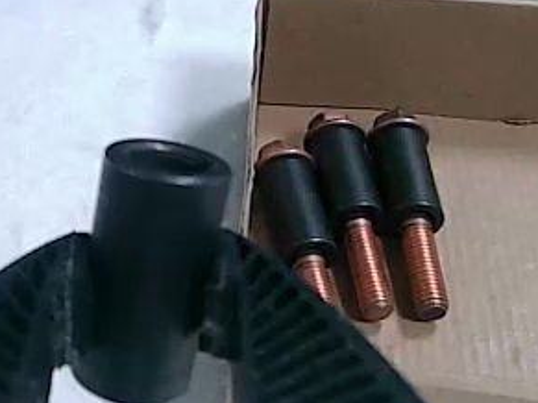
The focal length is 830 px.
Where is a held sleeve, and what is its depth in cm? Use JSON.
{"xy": [161, 195], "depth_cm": 12.4}
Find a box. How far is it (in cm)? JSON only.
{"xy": [489, 47], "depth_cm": 27.8}
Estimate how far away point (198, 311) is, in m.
0.135
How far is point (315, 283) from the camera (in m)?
0.232
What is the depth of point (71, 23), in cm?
34.5
